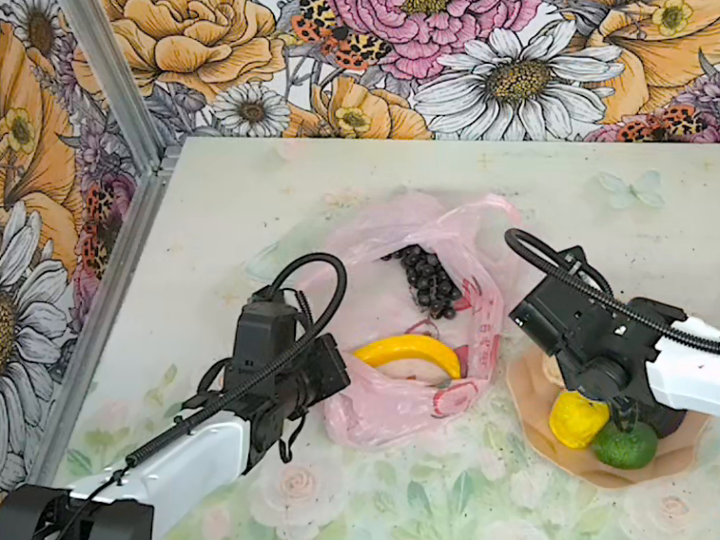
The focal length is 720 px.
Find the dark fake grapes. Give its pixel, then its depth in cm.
(436, 290), 102.0 cm
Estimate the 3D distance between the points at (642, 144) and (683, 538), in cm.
66.9
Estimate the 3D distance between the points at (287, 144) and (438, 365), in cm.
52.0
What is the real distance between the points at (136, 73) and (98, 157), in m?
0.148
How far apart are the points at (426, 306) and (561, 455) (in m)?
0.273
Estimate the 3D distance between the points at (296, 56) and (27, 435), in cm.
64.4
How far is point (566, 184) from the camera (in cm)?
121.9
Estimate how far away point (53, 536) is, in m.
0.478
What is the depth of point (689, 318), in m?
0.602
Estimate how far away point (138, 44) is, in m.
1.113
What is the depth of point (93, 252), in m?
1.104
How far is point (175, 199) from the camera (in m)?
1.182
